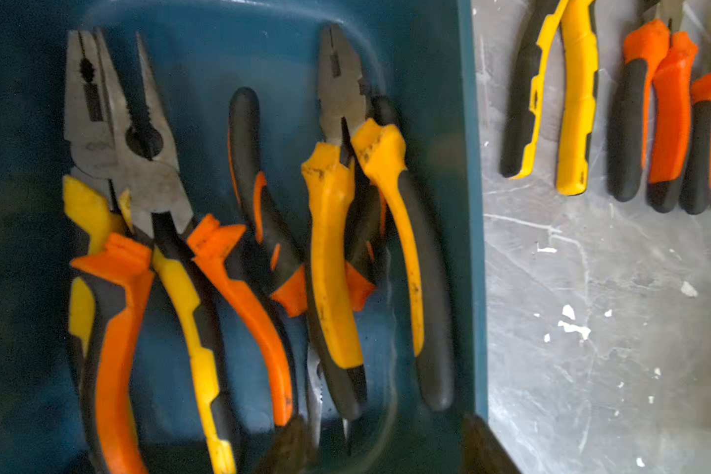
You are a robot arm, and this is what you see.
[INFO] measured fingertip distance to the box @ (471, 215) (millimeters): 71
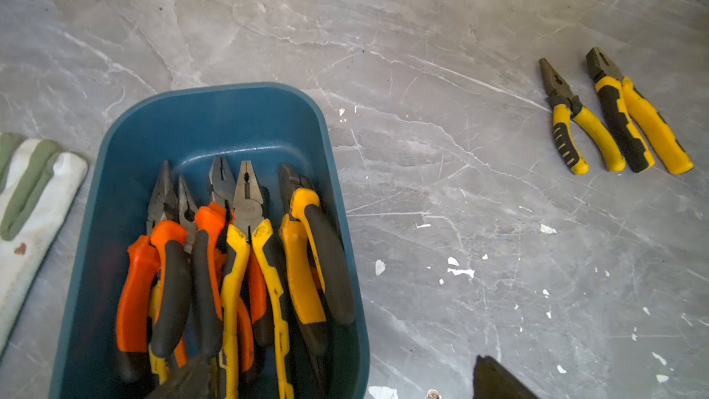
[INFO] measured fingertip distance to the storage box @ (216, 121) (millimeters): 224
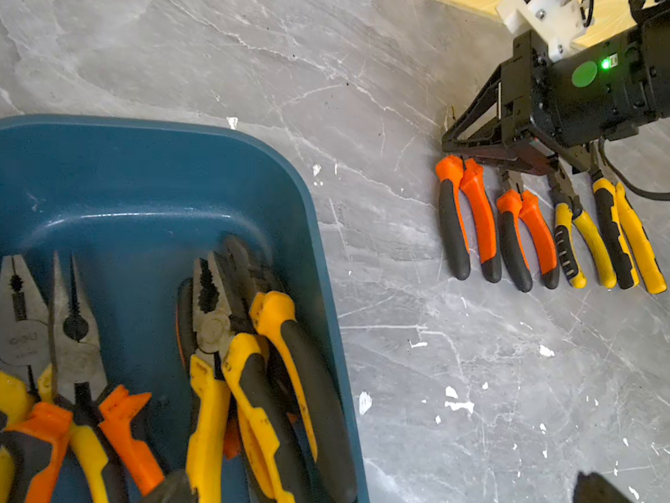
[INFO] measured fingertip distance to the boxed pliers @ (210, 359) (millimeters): 128
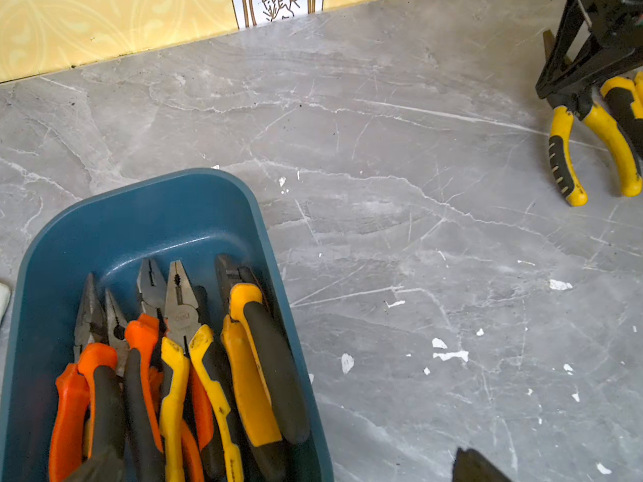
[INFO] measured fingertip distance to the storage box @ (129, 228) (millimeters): 229
